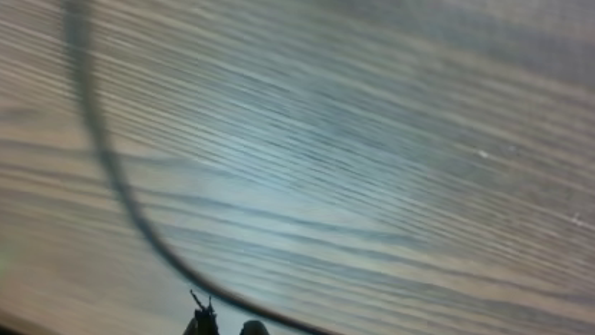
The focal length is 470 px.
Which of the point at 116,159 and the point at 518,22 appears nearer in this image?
the point at 518,22

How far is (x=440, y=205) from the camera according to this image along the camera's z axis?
19.1 cm

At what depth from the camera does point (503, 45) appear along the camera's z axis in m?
0.15

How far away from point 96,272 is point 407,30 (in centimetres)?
21.3

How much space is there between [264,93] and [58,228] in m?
0.15

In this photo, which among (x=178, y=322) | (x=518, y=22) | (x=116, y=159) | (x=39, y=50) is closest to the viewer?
(x=518, y=22)

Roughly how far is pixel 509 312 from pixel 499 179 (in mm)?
71

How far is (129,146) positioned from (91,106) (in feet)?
0.08

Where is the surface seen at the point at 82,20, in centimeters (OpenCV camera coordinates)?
(-8.5, -5.8, 17.5)

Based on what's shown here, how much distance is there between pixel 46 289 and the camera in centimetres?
27.9

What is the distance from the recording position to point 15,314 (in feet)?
1.00

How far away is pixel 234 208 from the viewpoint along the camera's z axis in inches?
8.36

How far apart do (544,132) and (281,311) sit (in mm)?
148

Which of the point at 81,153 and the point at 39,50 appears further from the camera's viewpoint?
the point at 81,153

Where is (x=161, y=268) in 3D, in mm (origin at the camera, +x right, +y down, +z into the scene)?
(-74, 55, 245)

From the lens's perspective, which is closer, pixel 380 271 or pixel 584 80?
pixel 584 80

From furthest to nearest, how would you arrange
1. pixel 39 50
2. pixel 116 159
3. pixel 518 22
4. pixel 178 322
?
pixel 178 322, pixel 116 159, pixel 39 50, pixel 518 22

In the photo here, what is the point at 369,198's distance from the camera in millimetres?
196

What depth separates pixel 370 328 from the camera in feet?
0.78

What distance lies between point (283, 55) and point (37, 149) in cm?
13.6

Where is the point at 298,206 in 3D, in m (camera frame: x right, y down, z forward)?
(0.000, 0.017, 0.205)

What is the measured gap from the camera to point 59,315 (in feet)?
0.96

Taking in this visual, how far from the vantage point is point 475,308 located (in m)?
0.22
